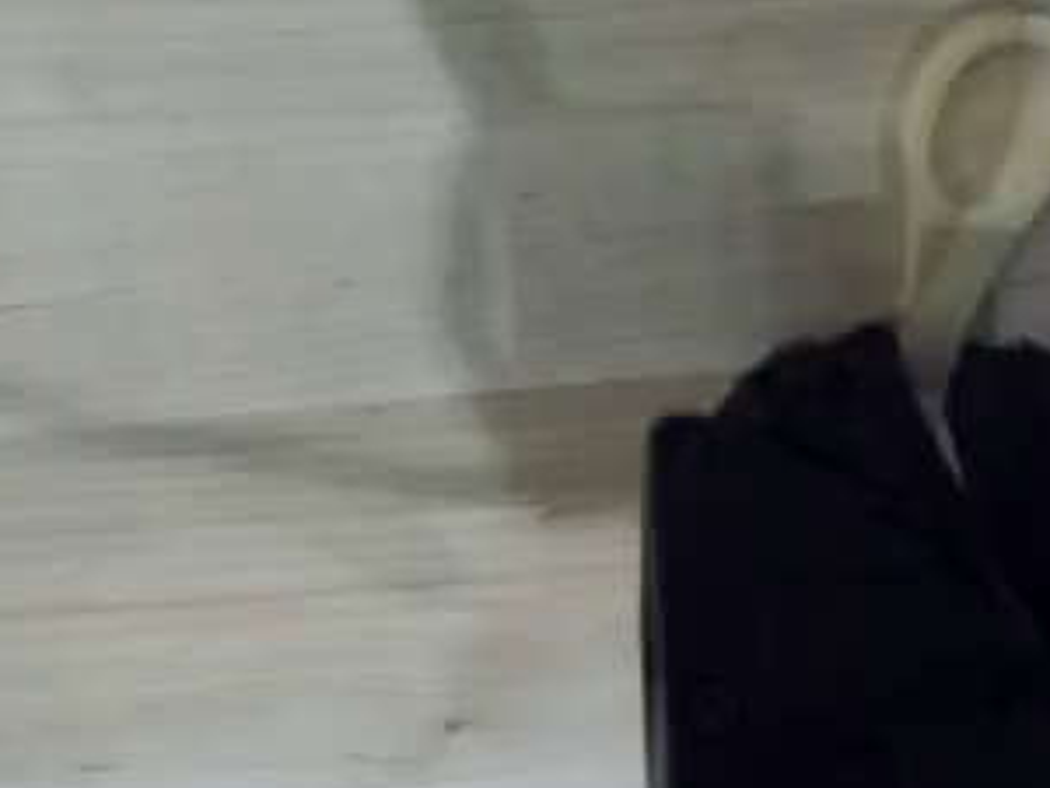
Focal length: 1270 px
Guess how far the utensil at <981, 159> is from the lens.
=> It's 18.3 centimeters away.
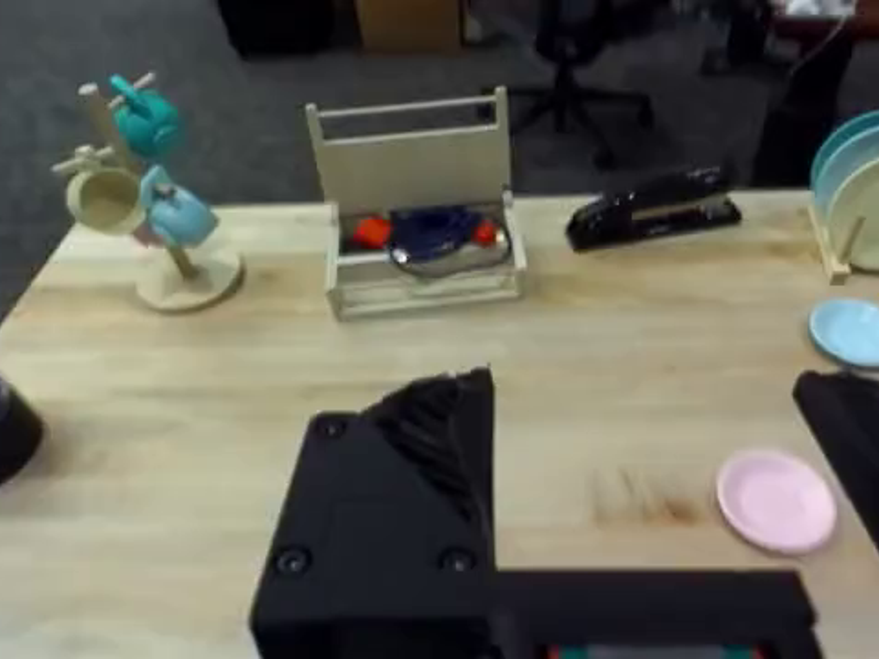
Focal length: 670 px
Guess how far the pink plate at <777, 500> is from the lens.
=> It's 47.6 centimeters away.
